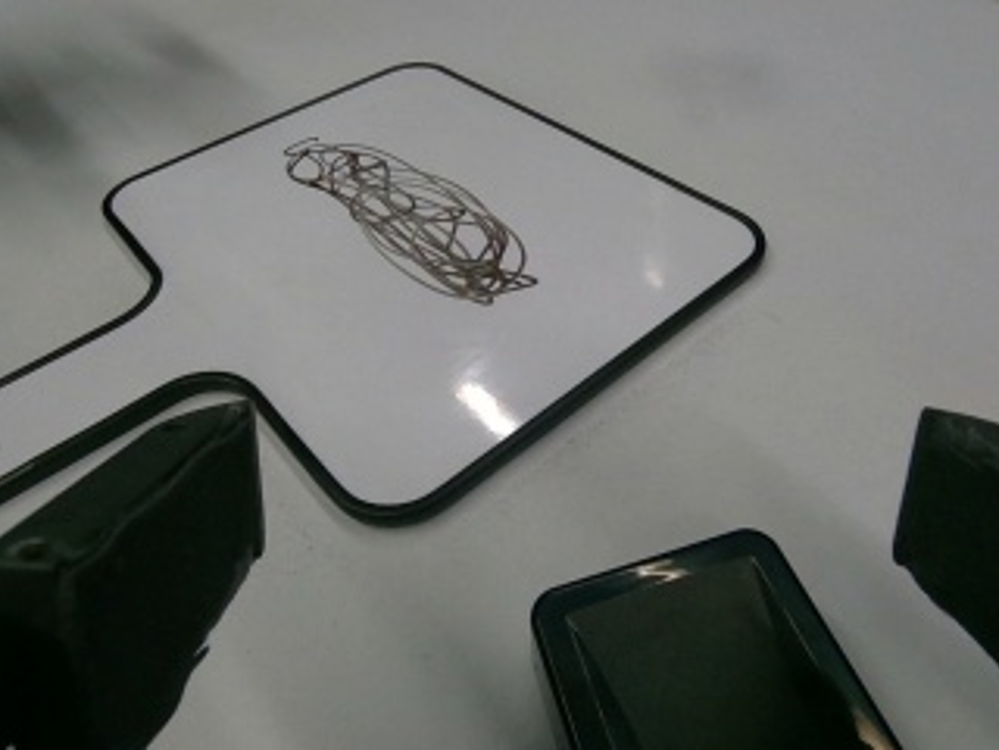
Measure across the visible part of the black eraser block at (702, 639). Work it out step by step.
True size ≈ 5.2 cm
Edges: (535, 639), (835, 639)
Size in the image = 835 − 535 = 300 px
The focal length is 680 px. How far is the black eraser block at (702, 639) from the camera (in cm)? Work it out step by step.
Distance from the camera = focal length × true size ÷ size in the image = 680 × 5.2 ÷ 300 = 11.8 cm
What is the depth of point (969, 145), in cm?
25.9
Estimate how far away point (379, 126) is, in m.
0.289
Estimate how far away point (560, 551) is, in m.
0.159
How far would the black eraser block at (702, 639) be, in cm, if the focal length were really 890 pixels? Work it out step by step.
Distance from the camera = focal length × true size ÷ size in the image = 890 × 5.2 ÷ 300 = 15.4 cm
